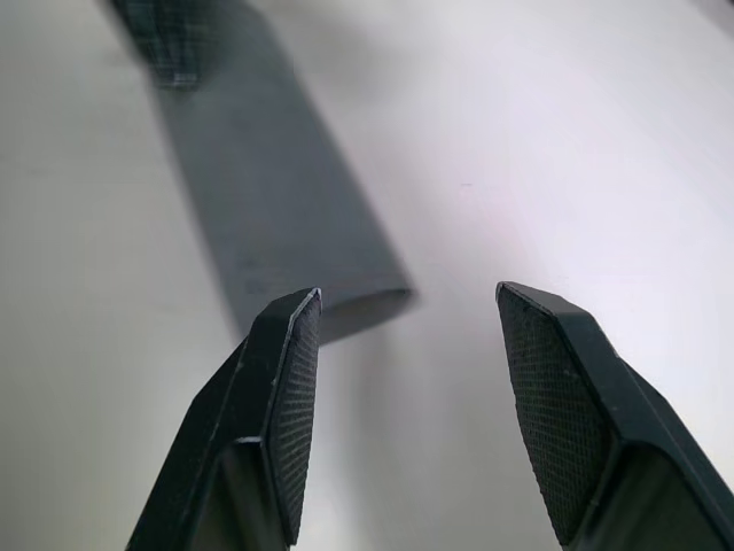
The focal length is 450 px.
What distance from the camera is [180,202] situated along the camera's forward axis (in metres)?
0.17

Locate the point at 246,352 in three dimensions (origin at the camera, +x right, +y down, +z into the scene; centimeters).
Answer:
(-1.8, 1.2, 6.9)

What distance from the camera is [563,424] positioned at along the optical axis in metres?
0.07

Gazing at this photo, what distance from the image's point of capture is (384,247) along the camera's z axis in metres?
0.17

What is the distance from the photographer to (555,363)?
7.0 centimetres

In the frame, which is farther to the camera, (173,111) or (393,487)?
(173,111)

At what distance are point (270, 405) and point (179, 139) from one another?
153mm

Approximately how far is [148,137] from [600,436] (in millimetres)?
186

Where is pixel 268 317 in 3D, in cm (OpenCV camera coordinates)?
(-1.6, 0.7, 7.7)

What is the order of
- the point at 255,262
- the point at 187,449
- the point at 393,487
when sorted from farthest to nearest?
the point at 255,262 → the point at 393,487 → the point at 187,449

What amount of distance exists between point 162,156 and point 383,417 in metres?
0.13

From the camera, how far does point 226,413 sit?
6.1 cm

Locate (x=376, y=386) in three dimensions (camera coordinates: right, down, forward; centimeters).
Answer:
(0.5, 3.6, 14.4)

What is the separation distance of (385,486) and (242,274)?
84 millimetres

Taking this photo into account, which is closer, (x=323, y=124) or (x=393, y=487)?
(x=393, y=487)

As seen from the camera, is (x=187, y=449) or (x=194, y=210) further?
(x=194, y=210)

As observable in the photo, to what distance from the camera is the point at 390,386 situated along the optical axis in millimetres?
144

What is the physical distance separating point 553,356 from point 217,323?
0.11 metres

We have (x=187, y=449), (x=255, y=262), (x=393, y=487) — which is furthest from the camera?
(x=255, y=262)

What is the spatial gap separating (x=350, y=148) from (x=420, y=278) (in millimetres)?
69

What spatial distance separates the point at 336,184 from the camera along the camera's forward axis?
0.18 meters

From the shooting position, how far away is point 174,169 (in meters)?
0.18

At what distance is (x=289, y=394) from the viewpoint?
0.07 m
